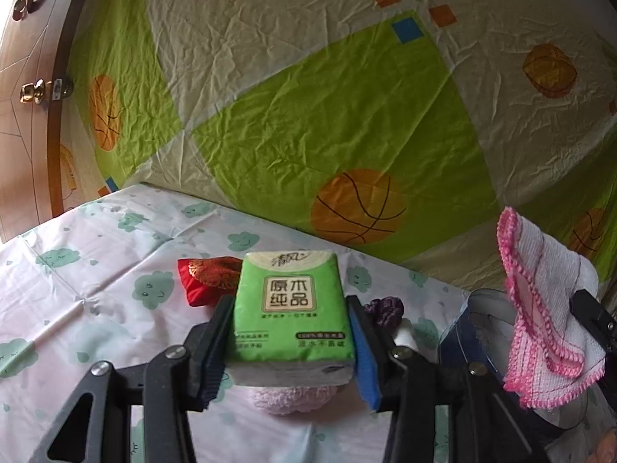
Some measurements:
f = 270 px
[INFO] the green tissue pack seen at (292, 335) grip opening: 4.7cm
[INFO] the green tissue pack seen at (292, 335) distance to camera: 9.7cm
